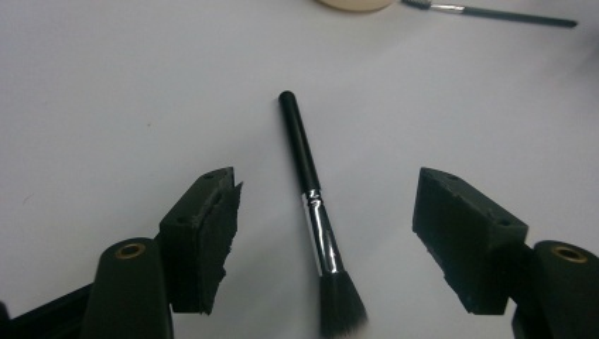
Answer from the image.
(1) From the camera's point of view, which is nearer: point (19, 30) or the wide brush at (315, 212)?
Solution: The wide brush at (315, 212).
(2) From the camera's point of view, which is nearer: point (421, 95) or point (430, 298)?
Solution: Point (430, 298).
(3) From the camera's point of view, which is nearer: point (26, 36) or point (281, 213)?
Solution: Point (281, 213).
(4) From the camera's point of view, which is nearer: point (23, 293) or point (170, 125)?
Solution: Point (23, 293).
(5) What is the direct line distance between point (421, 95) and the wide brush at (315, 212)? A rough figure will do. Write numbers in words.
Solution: Twelve centimetres.
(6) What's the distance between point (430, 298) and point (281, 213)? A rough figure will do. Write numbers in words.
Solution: Nine centimetres.
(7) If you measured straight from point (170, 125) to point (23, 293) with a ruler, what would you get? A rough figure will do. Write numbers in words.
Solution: Eleven centimetres.
